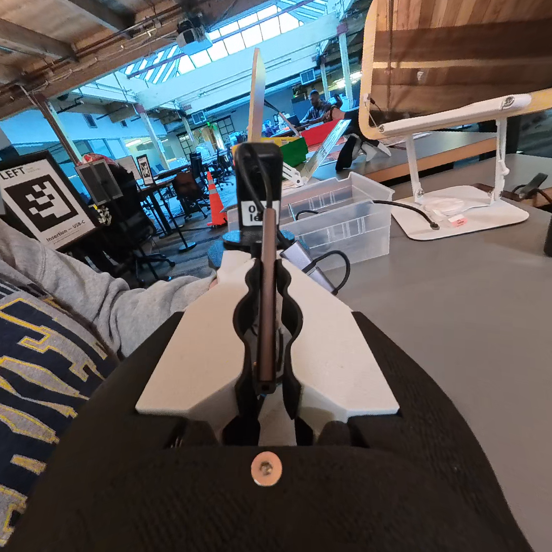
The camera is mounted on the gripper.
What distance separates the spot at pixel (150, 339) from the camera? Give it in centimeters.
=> I'd estimate 8.3 cm.
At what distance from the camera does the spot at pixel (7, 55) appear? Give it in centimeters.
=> The depth is 422.8 cm.
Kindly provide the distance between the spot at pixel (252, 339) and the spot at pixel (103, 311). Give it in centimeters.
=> About 24.1 cm, straight-line.
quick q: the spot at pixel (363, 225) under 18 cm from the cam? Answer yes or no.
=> no
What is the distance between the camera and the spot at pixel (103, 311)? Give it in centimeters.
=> It's roughly 37.3 cm from the lens.
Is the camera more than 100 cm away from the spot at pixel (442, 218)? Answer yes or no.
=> no
